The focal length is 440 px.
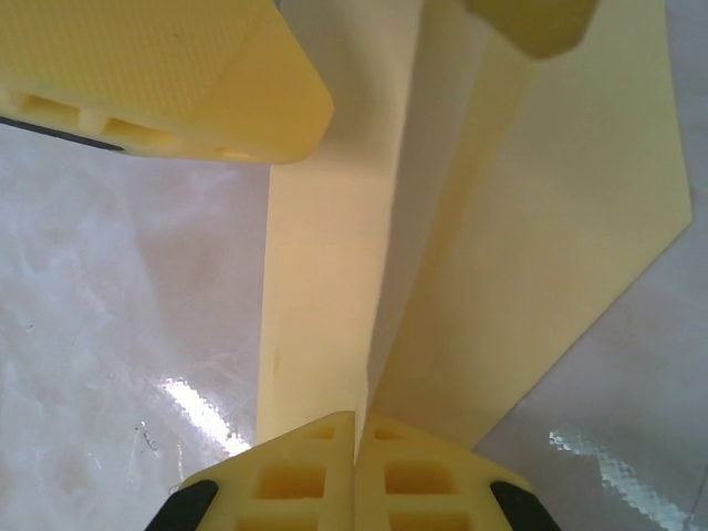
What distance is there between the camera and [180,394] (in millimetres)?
108

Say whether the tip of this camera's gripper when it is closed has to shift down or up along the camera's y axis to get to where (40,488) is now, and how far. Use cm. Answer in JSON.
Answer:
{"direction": "down", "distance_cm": 2.2}

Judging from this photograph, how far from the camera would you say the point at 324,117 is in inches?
2.83

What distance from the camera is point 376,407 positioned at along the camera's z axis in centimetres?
9.7

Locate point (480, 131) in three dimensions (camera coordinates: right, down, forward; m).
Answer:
(0.029, -0.032, 0.099)

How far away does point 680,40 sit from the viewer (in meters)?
0.096

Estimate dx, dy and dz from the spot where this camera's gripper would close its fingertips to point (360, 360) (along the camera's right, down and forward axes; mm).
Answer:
(1, -15, 6)

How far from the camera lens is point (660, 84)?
9.2 cm

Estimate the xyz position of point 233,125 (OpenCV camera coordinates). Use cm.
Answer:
(-1.7, -2.1, 6.2)

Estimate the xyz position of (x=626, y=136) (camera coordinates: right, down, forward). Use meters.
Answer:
(0.058, -0.029, 0.092)

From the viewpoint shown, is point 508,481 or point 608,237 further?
point 608,237

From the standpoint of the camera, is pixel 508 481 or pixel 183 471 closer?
pixel 508 481

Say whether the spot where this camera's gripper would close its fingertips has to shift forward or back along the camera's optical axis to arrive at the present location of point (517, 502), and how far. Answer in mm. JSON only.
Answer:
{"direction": "back", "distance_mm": 36}

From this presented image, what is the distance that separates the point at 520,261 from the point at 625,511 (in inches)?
2.07

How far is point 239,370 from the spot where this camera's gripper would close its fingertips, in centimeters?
3.3

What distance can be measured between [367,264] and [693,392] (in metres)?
0.071

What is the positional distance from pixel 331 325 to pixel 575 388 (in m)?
0.054

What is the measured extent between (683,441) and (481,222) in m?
0.058

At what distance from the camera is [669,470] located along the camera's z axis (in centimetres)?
8.3

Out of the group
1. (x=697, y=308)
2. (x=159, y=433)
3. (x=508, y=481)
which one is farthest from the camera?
(x=159, y=433)

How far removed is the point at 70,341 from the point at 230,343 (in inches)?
1.92

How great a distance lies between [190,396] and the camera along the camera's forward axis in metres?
0.108

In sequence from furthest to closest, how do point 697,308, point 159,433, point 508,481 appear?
point 159,433 > point 697,308 > point 508,481

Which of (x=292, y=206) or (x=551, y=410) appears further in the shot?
(x=292, y=206)

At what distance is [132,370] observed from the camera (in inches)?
4.43

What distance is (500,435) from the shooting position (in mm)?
91

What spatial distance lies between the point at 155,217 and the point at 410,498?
9.8 centimetres
